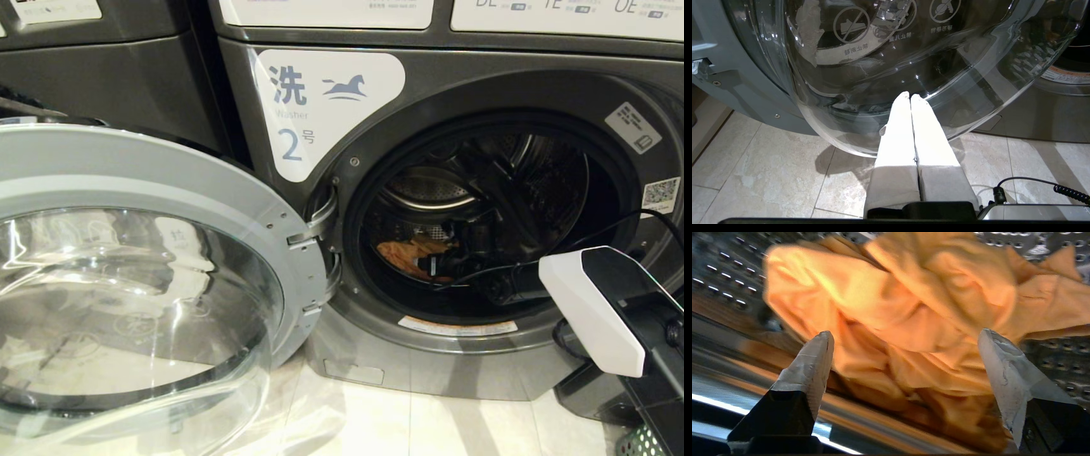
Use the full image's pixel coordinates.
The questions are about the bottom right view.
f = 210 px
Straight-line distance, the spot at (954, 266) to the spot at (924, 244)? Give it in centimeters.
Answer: 3.2
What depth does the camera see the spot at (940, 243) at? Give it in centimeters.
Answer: 17.1
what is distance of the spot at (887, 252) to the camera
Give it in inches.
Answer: 5.8
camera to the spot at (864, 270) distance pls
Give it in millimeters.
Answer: 146
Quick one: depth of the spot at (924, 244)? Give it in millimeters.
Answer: 168
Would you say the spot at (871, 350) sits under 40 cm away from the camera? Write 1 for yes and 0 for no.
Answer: 1
